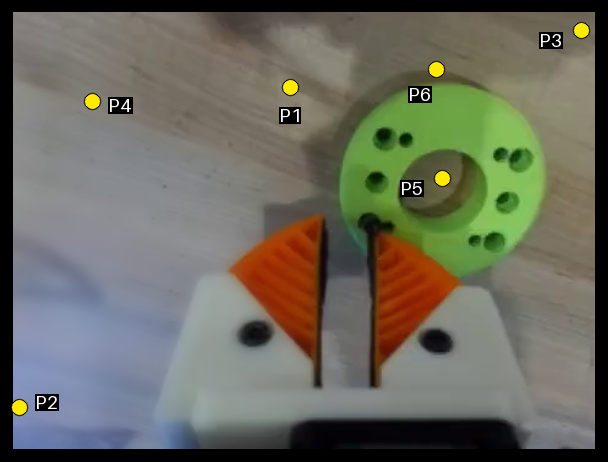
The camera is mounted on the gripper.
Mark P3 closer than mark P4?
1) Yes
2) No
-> 1) Yes
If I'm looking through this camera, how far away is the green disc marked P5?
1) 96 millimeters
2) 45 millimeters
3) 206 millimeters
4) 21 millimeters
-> 3) 206 millimeters
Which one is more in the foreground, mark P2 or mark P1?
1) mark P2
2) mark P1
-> 2) mark P1
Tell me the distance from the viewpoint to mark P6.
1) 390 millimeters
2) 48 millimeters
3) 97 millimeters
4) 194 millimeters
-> 4) 194 millimeters
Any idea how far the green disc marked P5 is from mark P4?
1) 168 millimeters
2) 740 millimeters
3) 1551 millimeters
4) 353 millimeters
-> 1) 168 millimeters
